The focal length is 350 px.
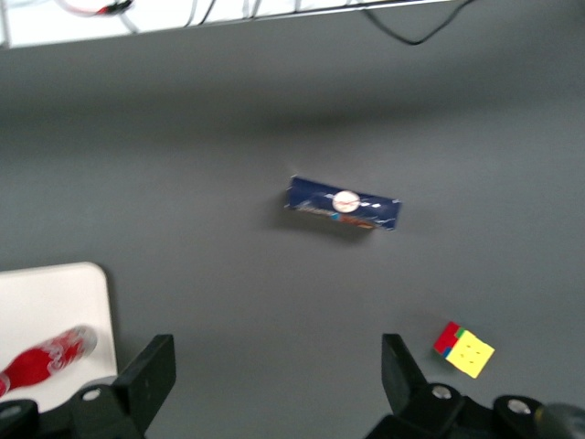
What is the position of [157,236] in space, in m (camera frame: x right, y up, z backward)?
(-0.236, -0.028, -0.596)

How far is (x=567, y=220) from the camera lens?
24.19 inches

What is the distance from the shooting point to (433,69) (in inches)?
24.08

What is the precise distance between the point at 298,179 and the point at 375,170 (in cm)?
18.5

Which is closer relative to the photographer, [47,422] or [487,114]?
[47,422]

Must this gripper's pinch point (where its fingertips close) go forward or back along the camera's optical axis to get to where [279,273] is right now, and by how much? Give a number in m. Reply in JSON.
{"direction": "forward", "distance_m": 0.446}

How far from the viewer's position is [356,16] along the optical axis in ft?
2.00

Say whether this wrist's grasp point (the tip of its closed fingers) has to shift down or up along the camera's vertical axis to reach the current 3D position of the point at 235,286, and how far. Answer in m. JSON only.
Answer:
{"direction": "down", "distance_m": 0.060}

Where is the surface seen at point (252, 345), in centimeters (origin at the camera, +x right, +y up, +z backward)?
(-7.5, -21.3, -59.8)

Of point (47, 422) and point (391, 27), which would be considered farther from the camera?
point (391, 27)

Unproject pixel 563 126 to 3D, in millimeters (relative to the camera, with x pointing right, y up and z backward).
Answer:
(471, 165, -616)

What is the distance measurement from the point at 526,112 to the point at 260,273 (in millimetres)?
546

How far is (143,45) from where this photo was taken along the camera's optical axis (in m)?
0.60

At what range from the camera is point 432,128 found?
610mm

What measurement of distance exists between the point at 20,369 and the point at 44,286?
0.17 meters

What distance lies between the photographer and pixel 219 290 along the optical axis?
59.8 cm

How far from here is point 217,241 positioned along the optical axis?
1.964 ft

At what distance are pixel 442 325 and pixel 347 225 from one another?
0.24m

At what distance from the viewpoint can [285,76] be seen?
60.5cm

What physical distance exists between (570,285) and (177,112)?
0.75 metres

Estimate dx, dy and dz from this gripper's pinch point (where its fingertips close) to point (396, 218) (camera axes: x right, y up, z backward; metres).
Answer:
(0.146, 0.056, -0.330)

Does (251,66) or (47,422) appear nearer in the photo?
(47,422)

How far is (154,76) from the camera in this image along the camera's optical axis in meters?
0.60

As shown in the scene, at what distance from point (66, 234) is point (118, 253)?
0.09 m

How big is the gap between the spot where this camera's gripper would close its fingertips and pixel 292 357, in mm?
480
